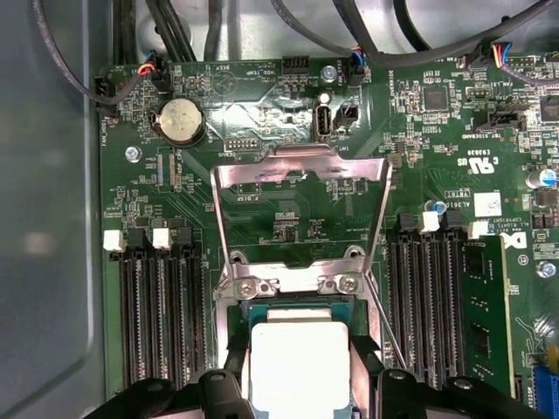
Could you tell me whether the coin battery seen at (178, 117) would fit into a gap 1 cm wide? No
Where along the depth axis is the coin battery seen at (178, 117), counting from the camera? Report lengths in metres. 0.16 m
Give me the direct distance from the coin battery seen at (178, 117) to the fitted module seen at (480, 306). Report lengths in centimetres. 16 cm
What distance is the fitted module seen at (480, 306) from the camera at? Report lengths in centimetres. 15 cm
